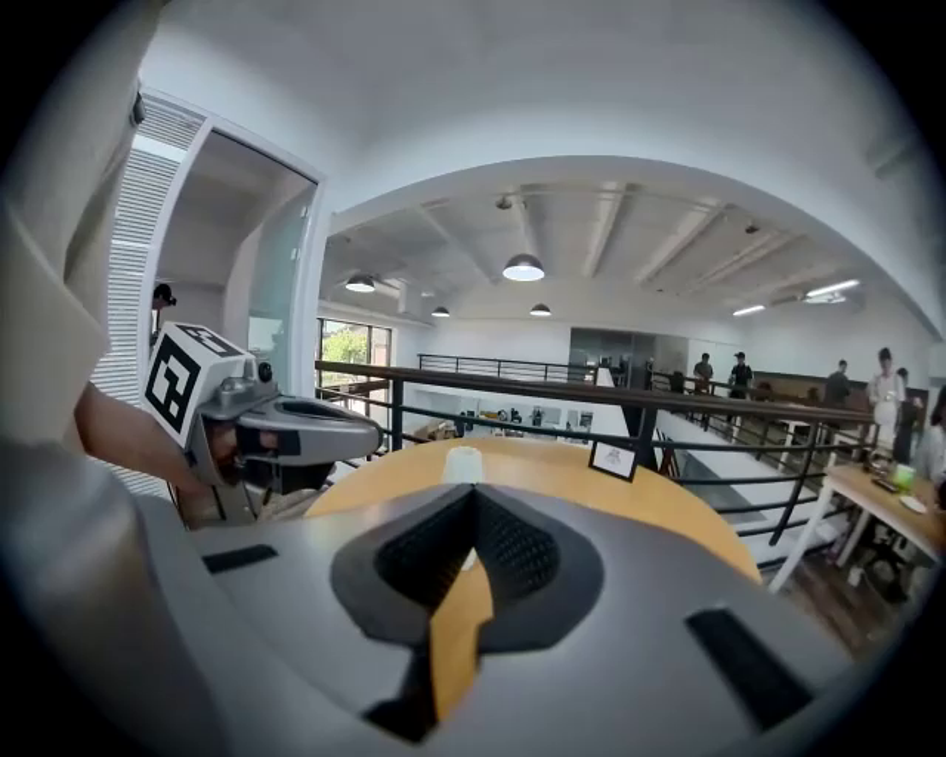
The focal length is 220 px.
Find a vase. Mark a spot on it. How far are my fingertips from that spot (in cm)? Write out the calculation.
Where the fingertips would meet: pixel (457, 482), depth: about 10.7 cm
Vase: pixel (463, 463), depth: about 26.2 cm
Ahead = object depth - fingertip depth = 26.2 - 10.7 = 15.5 cm
Right of the fingertips: about -0.3 cm
Down from the fingertips: about 5.2 cm
Distance = sqrt(ahead^2 + right^2 + down^2) = sqrt(15.5^2 + (-0.3)^2 + 5.2^2) = 16.4 cm
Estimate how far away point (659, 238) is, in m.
2.620
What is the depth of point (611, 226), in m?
2.653
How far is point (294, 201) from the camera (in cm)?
100.2
